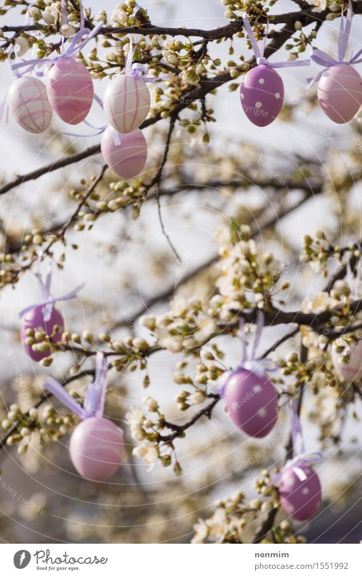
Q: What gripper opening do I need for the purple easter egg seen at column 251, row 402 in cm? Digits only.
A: 4.0
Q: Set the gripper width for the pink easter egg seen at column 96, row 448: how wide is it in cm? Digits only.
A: 4.2
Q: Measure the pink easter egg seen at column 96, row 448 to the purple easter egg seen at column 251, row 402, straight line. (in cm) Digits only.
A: 12.5
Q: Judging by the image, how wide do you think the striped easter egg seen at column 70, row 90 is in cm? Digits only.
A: 3.6
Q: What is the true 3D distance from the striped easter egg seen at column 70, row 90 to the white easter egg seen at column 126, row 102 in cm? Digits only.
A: 5.1
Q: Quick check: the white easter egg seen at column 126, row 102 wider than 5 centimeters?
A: No
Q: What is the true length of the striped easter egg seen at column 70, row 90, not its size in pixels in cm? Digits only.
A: 5.2
